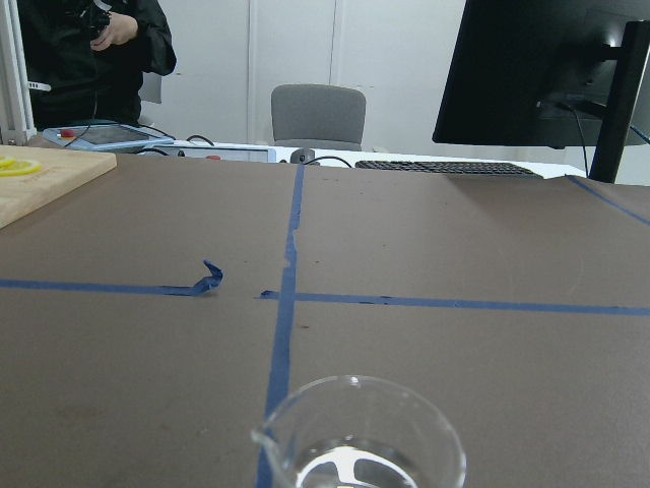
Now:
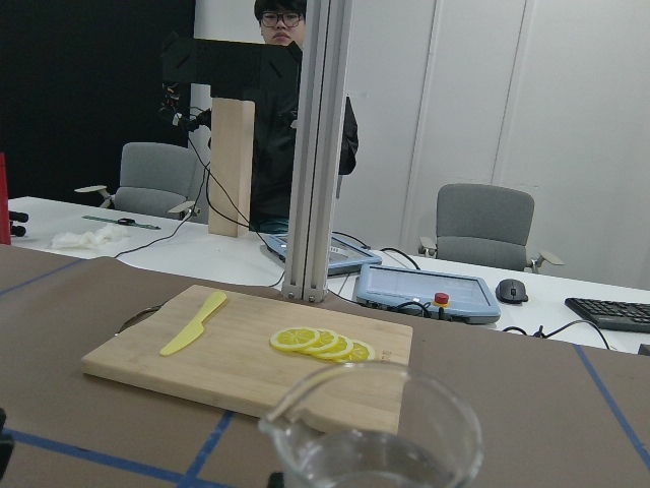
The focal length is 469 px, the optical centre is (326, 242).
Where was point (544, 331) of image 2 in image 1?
hidden
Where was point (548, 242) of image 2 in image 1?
[386, 141]
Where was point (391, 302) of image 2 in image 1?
hidden
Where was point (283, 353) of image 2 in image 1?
out of view
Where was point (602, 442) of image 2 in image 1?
[259, 214]
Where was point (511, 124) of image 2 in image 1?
[342, 23]
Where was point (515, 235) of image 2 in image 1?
[351, 133]
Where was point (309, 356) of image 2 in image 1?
out of view
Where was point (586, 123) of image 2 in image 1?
[412, 20]
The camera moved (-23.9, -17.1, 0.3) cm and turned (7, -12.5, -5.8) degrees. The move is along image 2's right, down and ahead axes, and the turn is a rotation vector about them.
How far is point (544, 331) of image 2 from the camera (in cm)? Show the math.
Match in image 1: hidden, so can't triangulate
Depth by eye: about 96.2 cm
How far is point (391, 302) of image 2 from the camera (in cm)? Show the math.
Match in image 1: hidden, so can't triangulate
Depth by eye: about 96.4 cm
